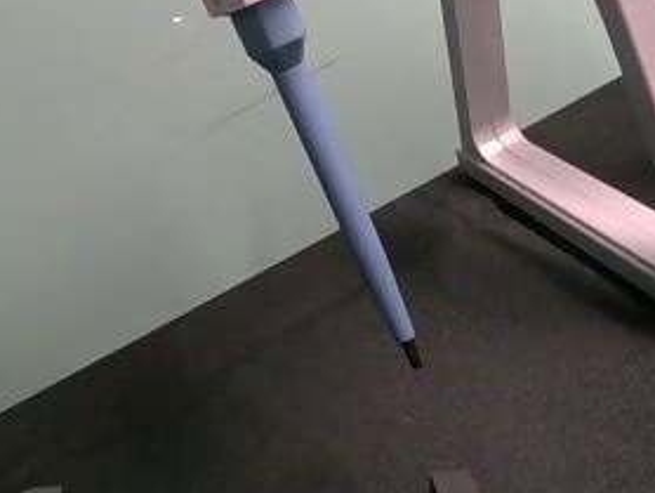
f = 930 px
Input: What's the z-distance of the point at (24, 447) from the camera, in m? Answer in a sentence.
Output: The distance between the lens and the point at (24, 447) is 0.378 m.
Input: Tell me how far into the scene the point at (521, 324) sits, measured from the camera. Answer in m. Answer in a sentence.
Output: The distance between the lens and the point at (521, 324) is 0.342 m.
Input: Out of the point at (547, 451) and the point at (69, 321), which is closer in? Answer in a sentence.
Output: Looking at the point at (547, 451) and the point at (69, 321), what sits nearer the lens is the point at (547, 451).
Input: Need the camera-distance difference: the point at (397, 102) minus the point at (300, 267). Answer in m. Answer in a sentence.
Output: From the viewpoint, the point at (397, 102) is farther than the point at (300, 267) by approximately 0.356 m.
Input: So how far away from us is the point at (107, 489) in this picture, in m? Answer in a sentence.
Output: The depth at the point at (107, 489) is 0.341 m.
